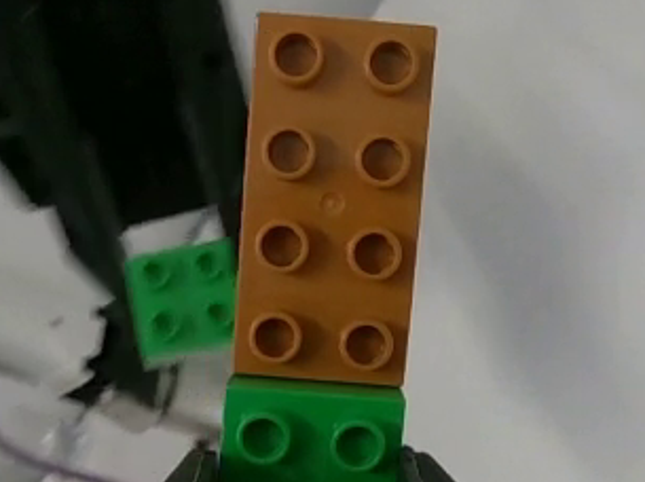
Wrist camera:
From this view, does the orange-brown brick at <341, 100> appear wider than 6.6 centimeters?
Answer: No
Determine whether the small green brick at <180, 286> must move left or right to become horizontally centred in the image.
Answer: Right
Does sliding the small green brick at <180, 286> across to the orange-brown brick at <341, 100> bring it closer to the camera or take it farther from the camera?
Answer: Closer
For the small green brick at <180, 286> to end up at the orange-brown brick at <341, 100>, does it shift right or left?
Answer: Right
To head to the orange-brown brick at <341, 100>, should the small green brick at <180, 286> move down or up in the image?
Answer: Up
